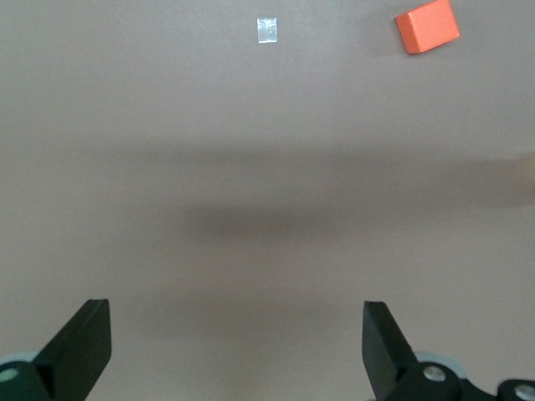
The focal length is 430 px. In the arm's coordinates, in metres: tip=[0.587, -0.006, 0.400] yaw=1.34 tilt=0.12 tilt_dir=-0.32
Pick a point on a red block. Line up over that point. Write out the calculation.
Red block: pixel (428, 27)
Spot straight below the gripper: (259, 133)
Error right in the picture ≈ 0.198 m
Error up in the picture ≈ 0.127 m
Picture right, in the arm's axes = (cos(yaw), sin(yaw)) = (cos(1.34), sin(1.34)) = (0.229, 0.973)
Picture up, in the arm's axes = (-sin(yaw), cos(yaw)) = (-0.973, 0.229)
Move = error right · picture right + error up · picture up = 0.198 · (0.229, 0.973) + 0.127 · (-0.973, 0.229) = (-0.078, 0.222) m
Goal = tip + move = (0.587, -0.006) + (-0.078, 0.222) = (0.509, 0.216) m
Distance to move = √((-0.078)² + 0.222²) = 0.235 m
Lined up already (within 0.02 m)? 0.235 ≥ 0.02, so no
